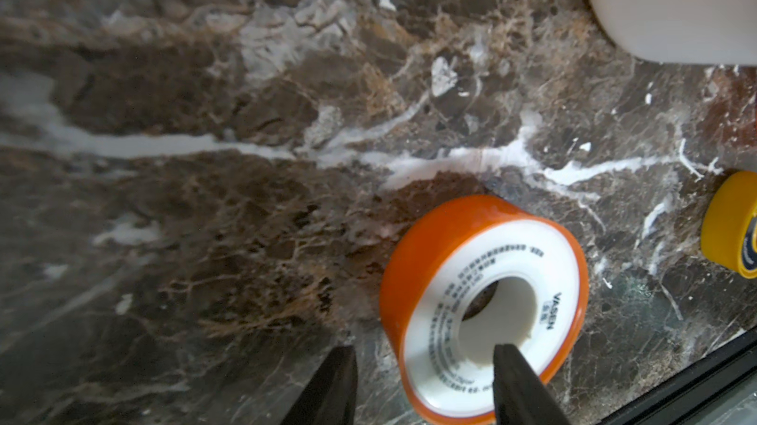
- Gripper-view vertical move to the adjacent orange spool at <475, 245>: Up
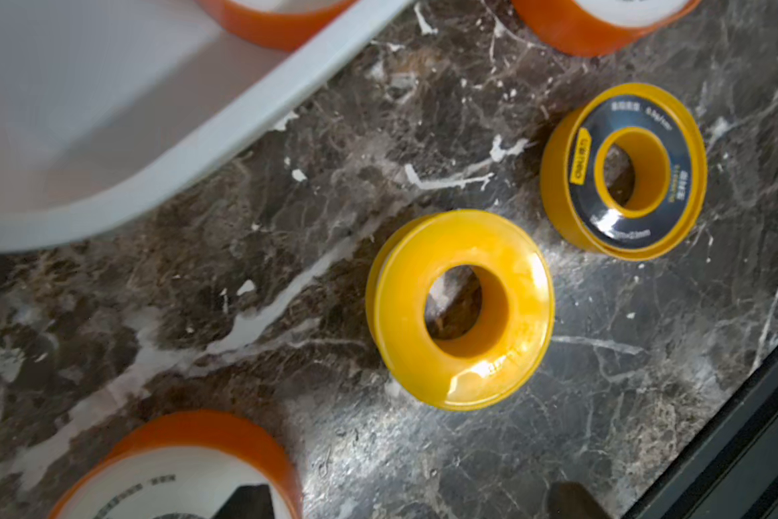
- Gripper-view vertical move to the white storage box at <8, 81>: Up
